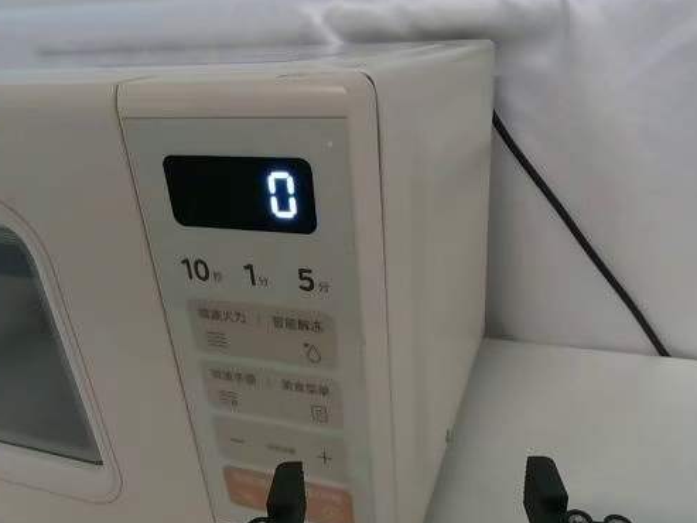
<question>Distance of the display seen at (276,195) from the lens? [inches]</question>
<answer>about 6.8 in</answer>
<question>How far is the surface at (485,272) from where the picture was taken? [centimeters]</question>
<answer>about 47.5 cm</answer>
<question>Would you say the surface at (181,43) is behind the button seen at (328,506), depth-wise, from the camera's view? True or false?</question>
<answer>true</answer>
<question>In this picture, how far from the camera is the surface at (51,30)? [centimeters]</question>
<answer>about 54.0 cm</answer>
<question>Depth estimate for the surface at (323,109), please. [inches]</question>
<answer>about 6.2 in</answer>
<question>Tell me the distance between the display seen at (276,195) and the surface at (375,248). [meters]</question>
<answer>about 0.034 m</answer>
